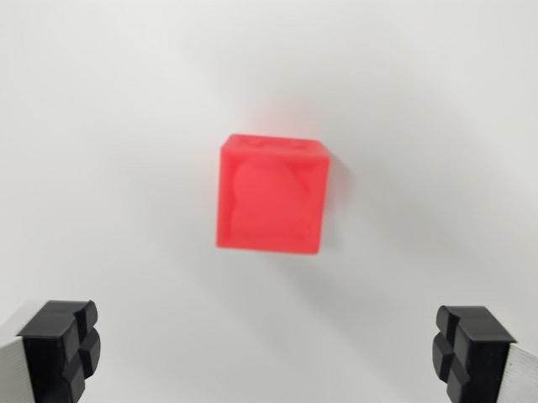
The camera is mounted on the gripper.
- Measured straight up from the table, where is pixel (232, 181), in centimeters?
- 5.2 centimeters
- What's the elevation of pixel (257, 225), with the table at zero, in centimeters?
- 5.2 centimeters
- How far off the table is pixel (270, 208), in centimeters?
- 5.1 centimeters
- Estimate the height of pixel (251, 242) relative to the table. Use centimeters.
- 5.2 centimeters
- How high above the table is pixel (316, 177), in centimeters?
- 5.0 centimeters
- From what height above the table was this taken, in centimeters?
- 25.7 centimeters
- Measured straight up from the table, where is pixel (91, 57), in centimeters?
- 0.0 centimeters
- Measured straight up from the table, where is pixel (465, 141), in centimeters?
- 0.0 centimeters
